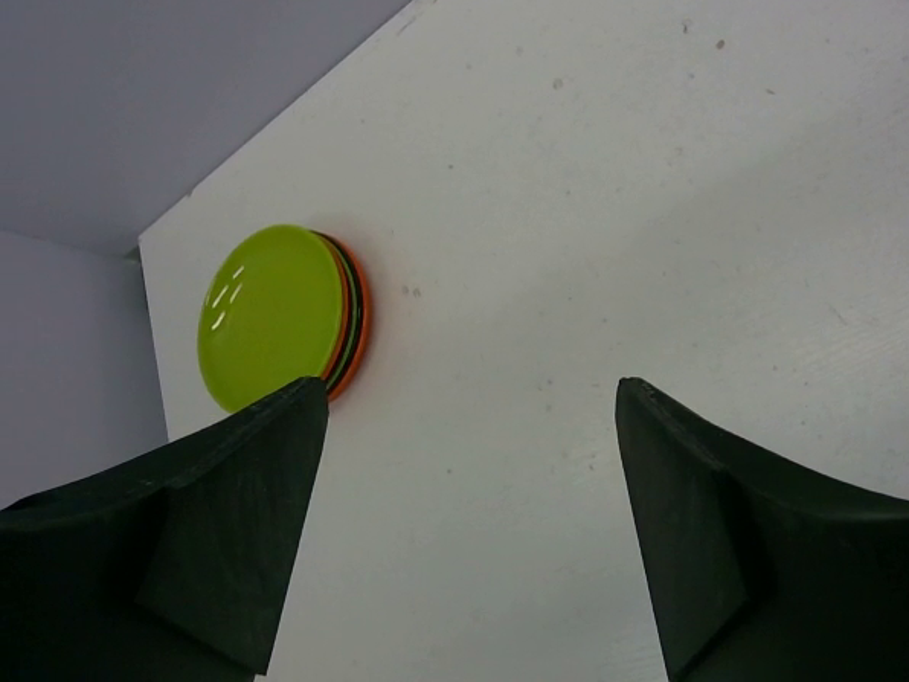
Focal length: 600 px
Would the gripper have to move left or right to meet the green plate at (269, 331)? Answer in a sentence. To reach the green plate at (269, 331), the hand has to go left.
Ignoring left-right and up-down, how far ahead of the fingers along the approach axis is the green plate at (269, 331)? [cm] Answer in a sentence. In the gripper's forward direction, the gap from the tips to the green plate at (269, 331) measures 21.4 centimetres.
